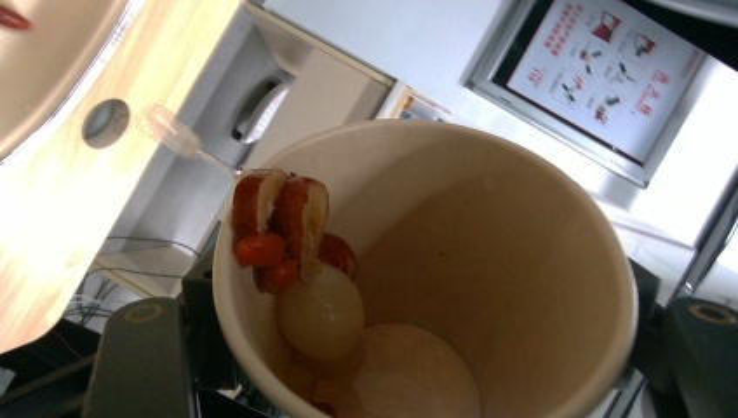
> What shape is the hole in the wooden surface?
The hole is round.
> Verify: the point at (557, 32) has smaller depth from the camera than the point at (237, 91).
yes
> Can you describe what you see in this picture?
A tilted view shows a tan cup between dark gripper fingers, holding red pieces and a pale round item, with a light wood surface and a framed sign with red text and pictures behind it.
> Estimate, in the real 3D scene, the distance from the point at (436, 262) to the point at (237, 91). [cm] A rough figure will do. Write numbers in words.
one hundred seventy-nine centimetres
> What's the depth to the point at (120, 121) in cm? A rough figure will do. Write numbers in words.
thirty-five centimetres
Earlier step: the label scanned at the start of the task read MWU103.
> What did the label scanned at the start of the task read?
MWU103
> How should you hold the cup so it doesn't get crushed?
Gently, with light, even pressure
> How far from the camera would you say the point at (436, 262) is in cm? A rough figure will do. Write numbers in words.
thirteen centimetres
